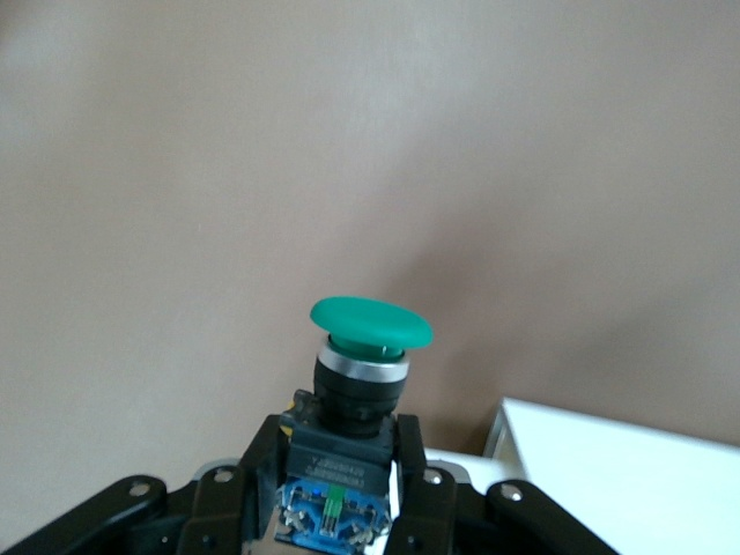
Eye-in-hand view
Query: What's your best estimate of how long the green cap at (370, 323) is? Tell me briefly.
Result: Roughly 1.5 inches.
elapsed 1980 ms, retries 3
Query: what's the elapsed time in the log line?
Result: The elapsed time is 1980 ms.
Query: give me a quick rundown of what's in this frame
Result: A black two-fingered gripper is holding a mushroom-head push button upright, with its contact block at the bottom. Behind it is a plain beige surface with soft shadows. Part of a bright white object with a straight edge shows at the lower right.
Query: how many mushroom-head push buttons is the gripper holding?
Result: The gripper is holding one push button.
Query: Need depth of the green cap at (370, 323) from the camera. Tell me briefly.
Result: Roughly 5.4 inches from the viewpoint.
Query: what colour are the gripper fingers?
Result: The gripper fingers are black.
